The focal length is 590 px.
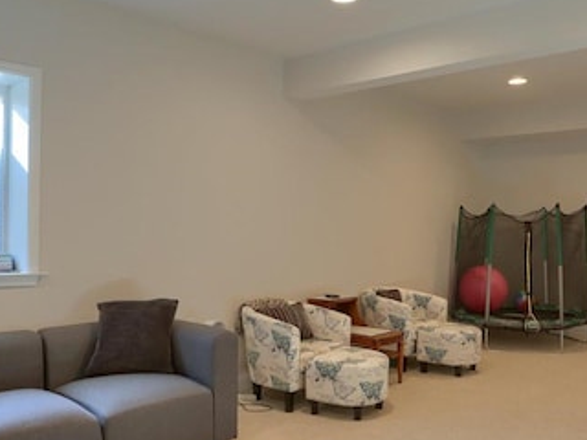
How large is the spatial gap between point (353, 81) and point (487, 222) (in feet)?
9.87

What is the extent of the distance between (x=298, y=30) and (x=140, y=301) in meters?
2.17

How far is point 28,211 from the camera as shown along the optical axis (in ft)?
11.5

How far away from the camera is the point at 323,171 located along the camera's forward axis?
17.6 ft

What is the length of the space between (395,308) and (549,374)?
56.6 inches

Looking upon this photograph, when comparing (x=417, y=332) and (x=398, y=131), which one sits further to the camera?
(x=398, y=131)

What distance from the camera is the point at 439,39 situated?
394cm

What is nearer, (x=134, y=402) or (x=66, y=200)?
(x=134, y=402)

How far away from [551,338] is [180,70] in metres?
5.10

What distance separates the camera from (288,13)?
3.86 m

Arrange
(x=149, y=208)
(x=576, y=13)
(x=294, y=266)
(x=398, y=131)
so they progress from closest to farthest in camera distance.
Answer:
(x=576, y=13) < (x=149, y=208) < (x=294, y=266) < (x=398, y=131)

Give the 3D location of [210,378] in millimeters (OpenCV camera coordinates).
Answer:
(-473, 906, 3423)

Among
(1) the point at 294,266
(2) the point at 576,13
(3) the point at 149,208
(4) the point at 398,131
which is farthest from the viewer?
(4) the point at 398,131

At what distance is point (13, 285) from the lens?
136 inches

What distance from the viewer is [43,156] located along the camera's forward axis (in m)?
3.56

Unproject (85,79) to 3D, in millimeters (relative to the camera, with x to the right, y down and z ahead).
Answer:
(-1312, -891, 3746)

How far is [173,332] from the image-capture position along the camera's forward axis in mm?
3688

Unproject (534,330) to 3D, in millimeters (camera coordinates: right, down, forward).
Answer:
(2497, 1141, 6027)

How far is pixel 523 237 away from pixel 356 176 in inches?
93.2

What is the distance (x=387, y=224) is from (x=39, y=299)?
11.7ft

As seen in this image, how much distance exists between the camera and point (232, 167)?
4.59 meters

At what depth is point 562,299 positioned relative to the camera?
20.3ft

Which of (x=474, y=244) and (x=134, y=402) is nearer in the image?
(x=134, y=402)
